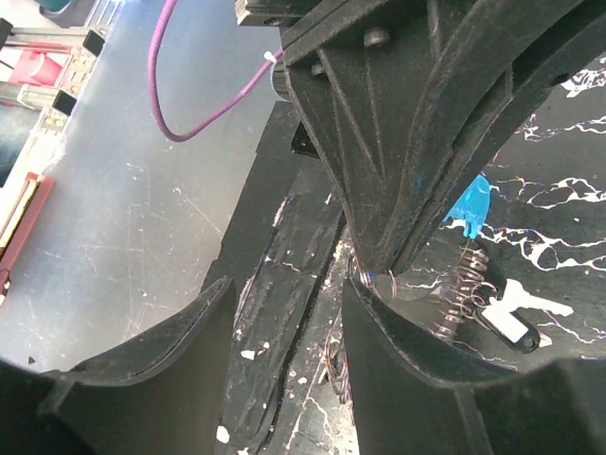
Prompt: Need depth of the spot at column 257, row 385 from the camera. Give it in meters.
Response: 0.378 meters or so.

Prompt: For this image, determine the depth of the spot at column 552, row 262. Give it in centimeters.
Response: Its depth is about 30.7 centimeters.

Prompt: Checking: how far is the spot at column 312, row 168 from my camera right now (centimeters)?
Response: It's roughly 42.1 centimeters from the lens.

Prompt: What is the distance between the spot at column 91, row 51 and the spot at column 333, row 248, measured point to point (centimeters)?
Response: That's roughly 54.6 centimeters.

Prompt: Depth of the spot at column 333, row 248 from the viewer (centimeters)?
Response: I'd estimate 39.1 centimeters.

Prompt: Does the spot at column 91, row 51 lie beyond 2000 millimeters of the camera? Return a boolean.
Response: False

